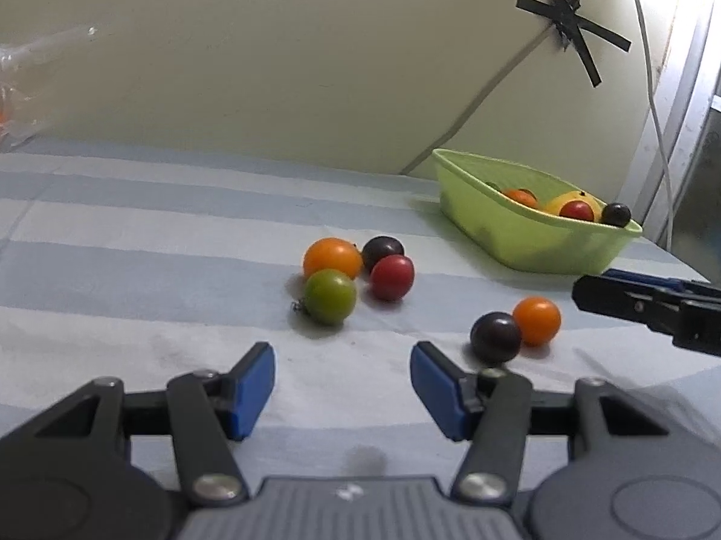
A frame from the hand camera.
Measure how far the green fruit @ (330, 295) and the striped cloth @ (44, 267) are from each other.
15.6 cm
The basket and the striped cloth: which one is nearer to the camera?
the striped cloth
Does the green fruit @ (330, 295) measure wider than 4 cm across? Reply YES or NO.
NO
